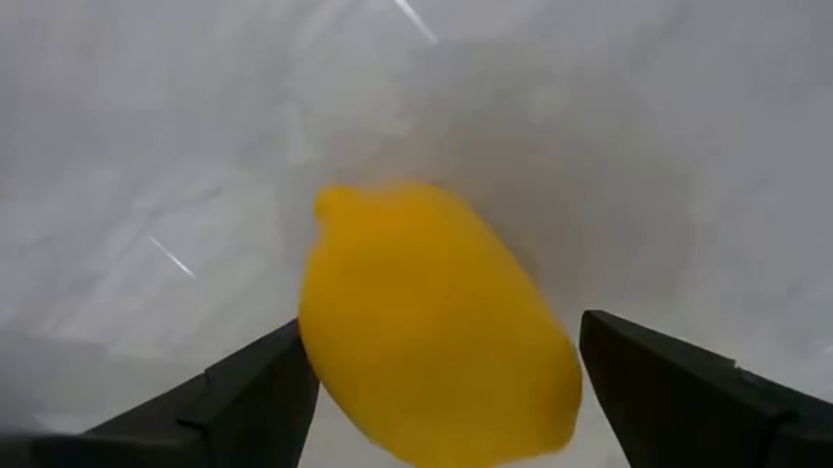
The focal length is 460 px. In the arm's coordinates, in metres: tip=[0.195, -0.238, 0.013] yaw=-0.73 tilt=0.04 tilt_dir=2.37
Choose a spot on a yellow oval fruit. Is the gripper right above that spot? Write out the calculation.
Yellow oval fruit: at (432, 330)
Where the gripper would land: (449, 336)
Gap right in the image ≈ -0.004 m
Gap up in the image ≈ 0.015 m
Image right, in the arm's axes = (cos(yaw), sin(yaw)) = (cos(-0.73), sin(-0.73)) = (0.745, -0.667)
Image up, in the arm's axes = (-sin(yaw), cos(yaw)) = (0.667, 0.745)
Move = gap right × image right + gap up × image up = -0.004 × (0.745, -0.667) + 0.015 × (0.667, 0.745) = (0.007, 0.014) m
Target = tip + move = (0.195, -0.238) + (0.007, 0.014) = (0.202, -0.224) m
Distance to move = √(0.007² + 0.014²) = 0.016 m
Lined up (within 0.02 m)? 0.016 < 0.02, so yes
